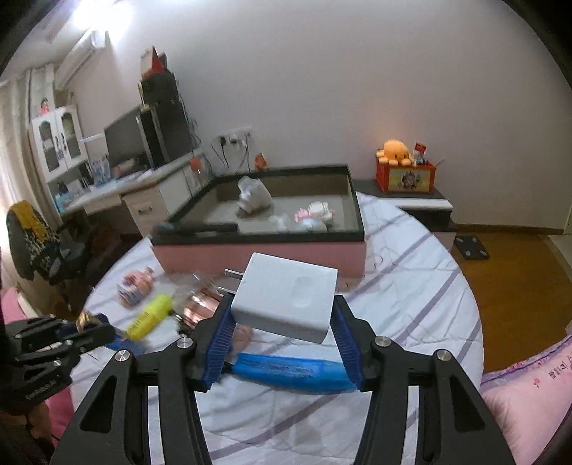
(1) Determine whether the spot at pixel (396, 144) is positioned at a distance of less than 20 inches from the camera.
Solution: No.
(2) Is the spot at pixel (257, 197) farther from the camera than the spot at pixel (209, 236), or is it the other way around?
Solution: The spot at pixel (257, 197).
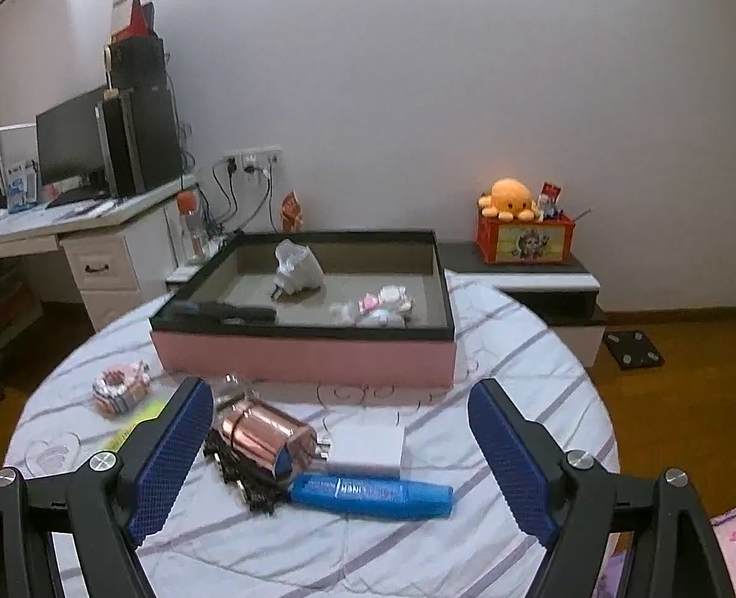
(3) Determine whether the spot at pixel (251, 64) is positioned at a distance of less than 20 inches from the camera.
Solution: No.
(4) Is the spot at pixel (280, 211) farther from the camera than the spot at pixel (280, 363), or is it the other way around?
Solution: The spot at pixel (280, 211).
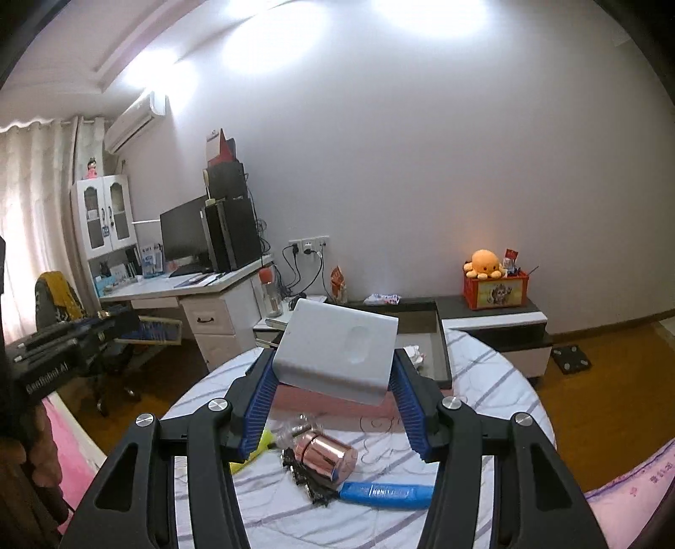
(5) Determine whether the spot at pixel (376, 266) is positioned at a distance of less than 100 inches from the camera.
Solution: Yes.
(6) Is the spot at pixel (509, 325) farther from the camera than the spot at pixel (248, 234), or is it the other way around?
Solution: The spot at pixel (248, 234).
